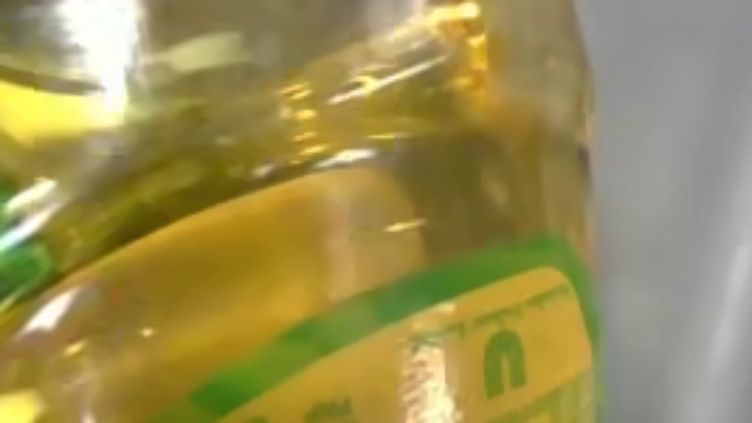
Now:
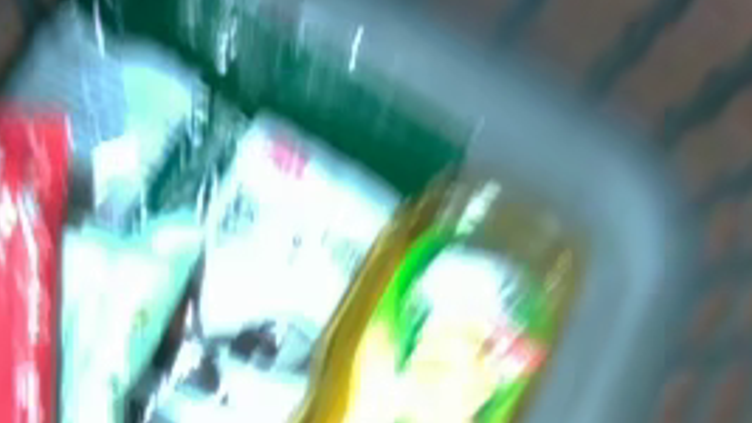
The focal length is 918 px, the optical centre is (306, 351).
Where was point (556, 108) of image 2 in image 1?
out of view
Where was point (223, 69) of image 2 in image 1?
out of view
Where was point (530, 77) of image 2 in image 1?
out of view
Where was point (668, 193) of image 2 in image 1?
out of view
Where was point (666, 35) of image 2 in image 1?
out of view
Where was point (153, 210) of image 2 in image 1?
out of view
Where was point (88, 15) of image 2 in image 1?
out of view
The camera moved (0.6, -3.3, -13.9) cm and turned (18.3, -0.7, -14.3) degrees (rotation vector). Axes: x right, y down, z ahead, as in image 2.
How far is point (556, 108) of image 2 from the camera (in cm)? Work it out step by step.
Same point in image 1: out of view, so can't triangulate
Estimated depth ≈ 31.0 cm
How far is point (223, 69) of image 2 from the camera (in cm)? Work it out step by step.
Same point in image 1: out of view, so can't triangulate
Estimated depth ≈ 28.4 cm
